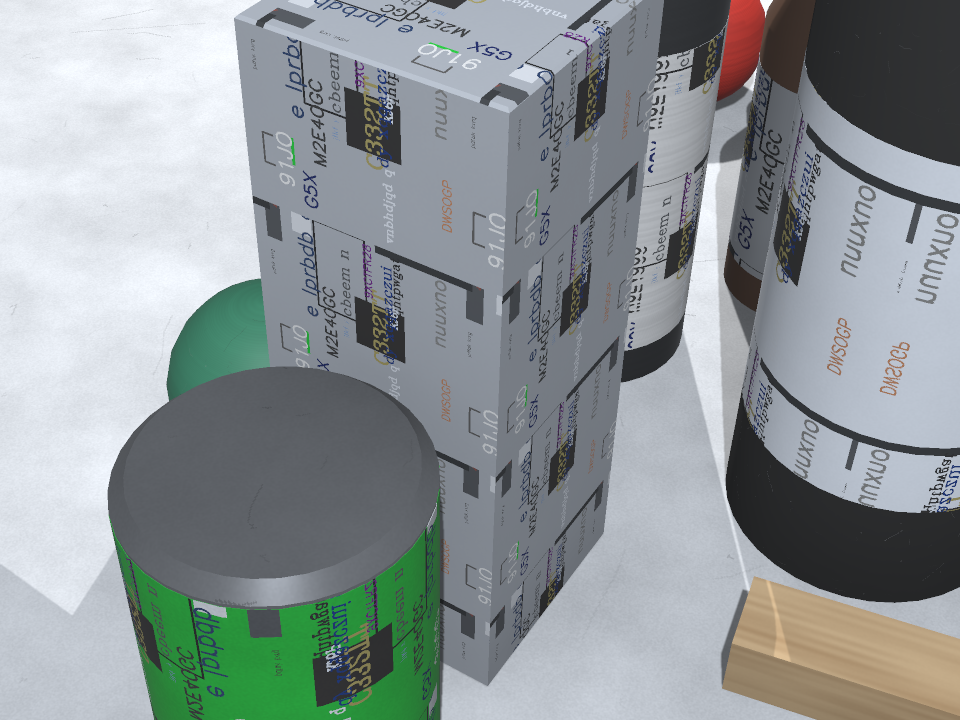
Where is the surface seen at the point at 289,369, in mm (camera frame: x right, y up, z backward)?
(-46, -2, -343)

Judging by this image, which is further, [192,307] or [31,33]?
[31,33]

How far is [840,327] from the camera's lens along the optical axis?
1.241 ft

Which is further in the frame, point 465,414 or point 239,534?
point 465,414

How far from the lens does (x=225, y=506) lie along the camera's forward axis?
30.9 centimetres

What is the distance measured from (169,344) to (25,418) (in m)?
0.058

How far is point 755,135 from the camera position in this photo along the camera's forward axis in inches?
19.73

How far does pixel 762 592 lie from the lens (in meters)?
0.409

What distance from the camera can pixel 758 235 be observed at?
518mm

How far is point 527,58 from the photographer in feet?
0.976

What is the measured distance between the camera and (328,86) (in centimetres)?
30.6

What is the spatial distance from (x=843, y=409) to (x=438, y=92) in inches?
6.44

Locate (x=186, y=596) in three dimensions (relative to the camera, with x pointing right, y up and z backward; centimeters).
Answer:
(-6.1, -4.9, -29.7)

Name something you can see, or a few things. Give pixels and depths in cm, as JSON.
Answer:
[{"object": "box", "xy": [462, 255], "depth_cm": 31.3}]

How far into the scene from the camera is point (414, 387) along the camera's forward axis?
348 mm

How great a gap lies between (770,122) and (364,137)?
0.730ft

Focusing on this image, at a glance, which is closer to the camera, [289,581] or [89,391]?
[289,581]

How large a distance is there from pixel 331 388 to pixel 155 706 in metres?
0.089
